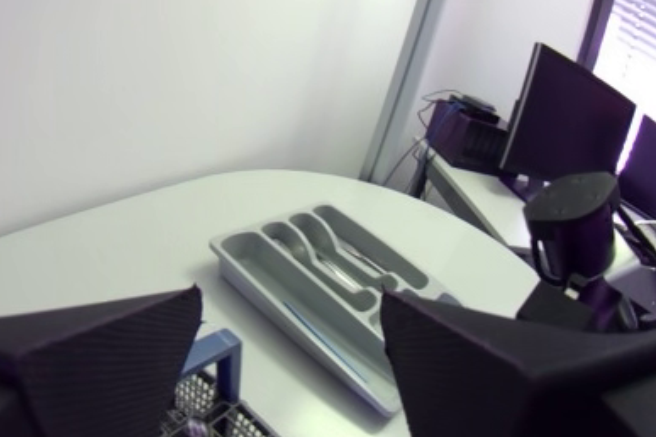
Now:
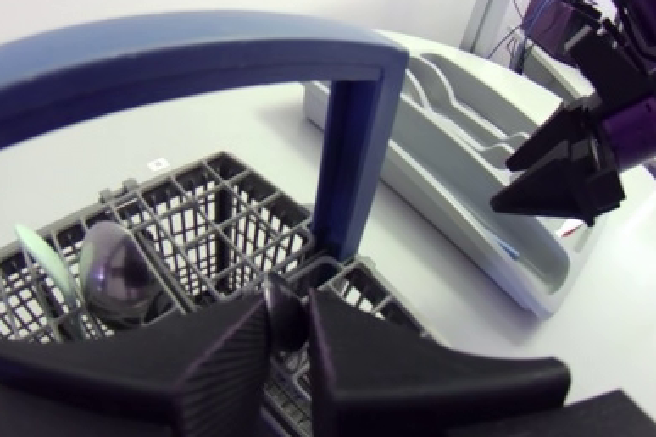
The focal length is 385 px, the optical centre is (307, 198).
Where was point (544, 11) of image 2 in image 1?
[445, 121]
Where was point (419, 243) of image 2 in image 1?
[300, 370]
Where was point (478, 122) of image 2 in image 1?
[356, 265]
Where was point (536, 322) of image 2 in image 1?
[385, 421]
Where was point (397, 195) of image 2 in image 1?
[286, 335]
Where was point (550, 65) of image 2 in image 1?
[448, 175]
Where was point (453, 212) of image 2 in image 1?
[319, 351]
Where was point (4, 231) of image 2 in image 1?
hidden
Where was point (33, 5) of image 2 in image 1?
[5, 168]
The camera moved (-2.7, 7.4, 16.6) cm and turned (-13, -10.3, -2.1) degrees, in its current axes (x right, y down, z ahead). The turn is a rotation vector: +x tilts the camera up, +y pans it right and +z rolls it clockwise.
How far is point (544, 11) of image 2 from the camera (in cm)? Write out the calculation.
In image 1: (445, 121)
Lens distortion: too large to triangulate
Depth by eye ~ 99.7 cm
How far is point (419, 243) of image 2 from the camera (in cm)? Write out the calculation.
In image 1: (300, 370)
Lens distortion: too large to triangulate
Depth by eye ~ 32.6 cm
